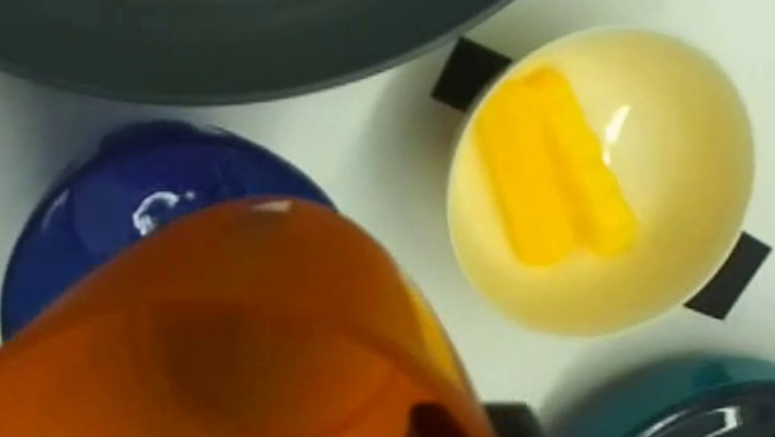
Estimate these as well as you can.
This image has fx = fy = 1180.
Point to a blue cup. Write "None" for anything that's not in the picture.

column 117, row 206

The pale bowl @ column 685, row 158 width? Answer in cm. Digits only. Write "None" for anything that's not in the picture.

7.9

